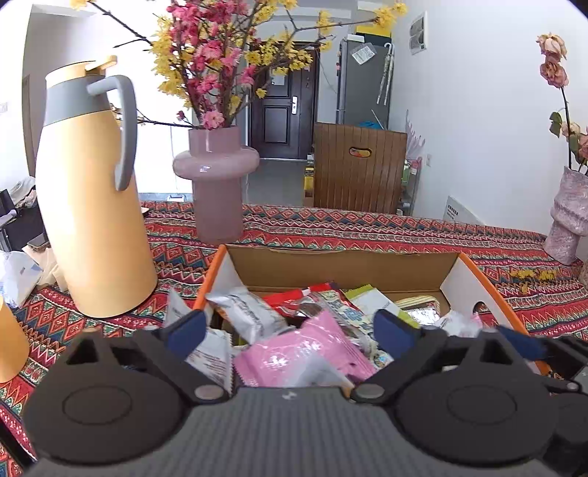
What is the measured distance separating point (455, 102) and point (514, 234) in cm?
110.7

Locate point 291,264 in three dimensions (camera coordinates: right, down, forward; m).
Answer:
(0.001, 0.024, 0.341)

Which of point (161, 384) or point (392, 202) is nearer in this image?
point (161, 384)

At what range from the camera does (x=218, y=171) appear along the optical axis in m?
0.402

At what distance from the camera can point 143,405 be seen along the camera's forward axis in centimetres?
4.8

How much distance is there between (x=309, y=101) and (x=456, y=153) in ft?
11.323

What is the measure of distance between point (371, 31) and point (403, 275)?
313.9 cm

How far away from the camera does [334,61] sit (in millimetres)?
3499

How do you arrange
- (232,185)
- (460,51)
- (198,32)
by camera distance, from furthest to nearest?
(460,51), (232,185), (198,32)

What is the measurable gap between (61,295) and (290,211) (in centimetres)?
49.2

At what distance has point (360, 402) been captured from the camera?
57mm

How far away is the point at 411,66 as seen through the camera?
1.832m

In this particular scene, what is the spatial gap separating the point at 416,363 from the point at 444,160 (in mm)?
1755

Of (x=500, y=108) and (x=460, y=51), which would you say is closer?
(x=500, y=108)

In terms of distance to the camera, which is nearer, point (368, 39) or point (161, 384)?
point (161, 384)

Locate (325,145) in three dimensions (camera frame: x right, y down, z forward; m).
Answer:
(0.143, -0.411, 1.081)

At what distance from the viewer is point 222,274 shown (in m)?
0.298

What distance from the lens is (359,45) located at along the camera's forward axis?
2269 millimetres

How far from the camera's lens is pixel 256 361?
0.635 ft

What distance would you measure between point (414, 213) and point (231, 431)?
214.7 cm

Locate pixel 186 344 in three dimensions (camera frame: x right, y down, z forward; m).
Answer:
(-0.046, 0.044, 0.109)

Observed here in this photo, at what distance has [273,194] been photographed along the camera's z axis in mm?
3012

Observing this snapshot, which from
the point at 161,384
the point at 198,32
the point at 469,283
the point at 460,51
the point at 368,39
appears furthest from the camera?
the point at 368,39
